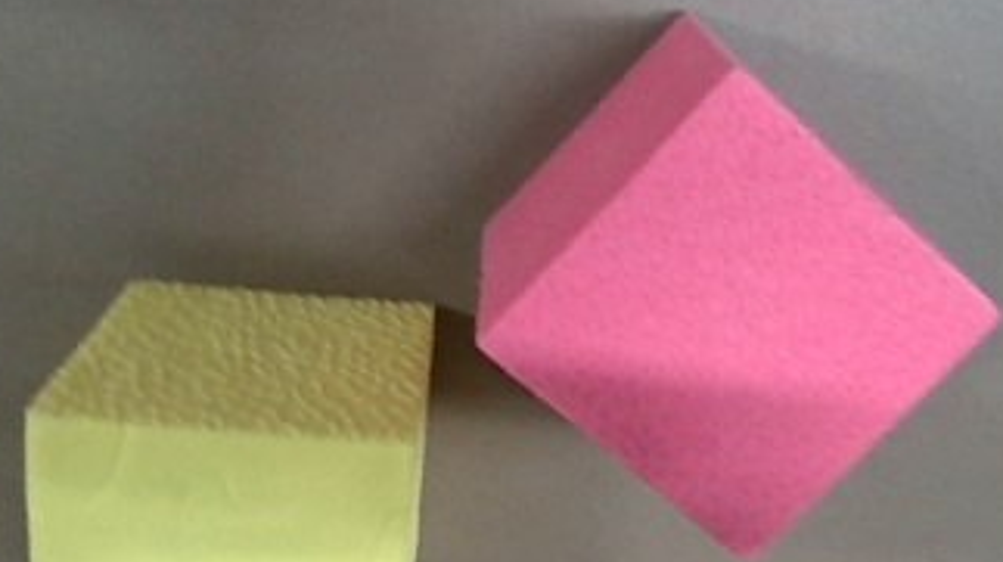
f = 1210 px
### teleop here, will the pink block at x=728, y=308 fit between the pads at 4 cm open? Return a boolean.
False

